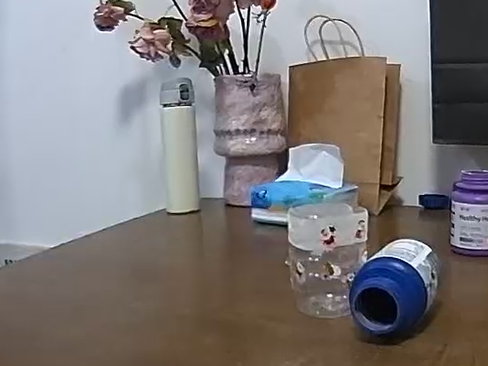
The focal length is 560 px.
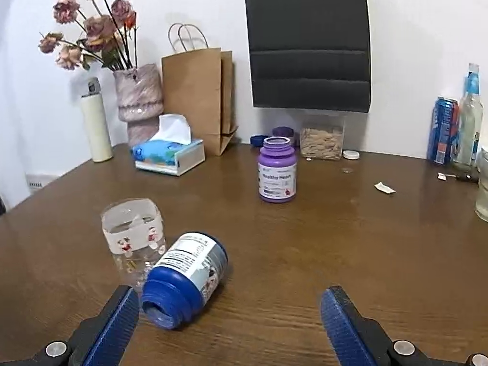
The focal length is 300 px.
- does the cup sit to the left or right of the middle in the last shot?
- left
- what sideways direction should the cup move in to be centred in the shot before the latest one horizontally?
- left
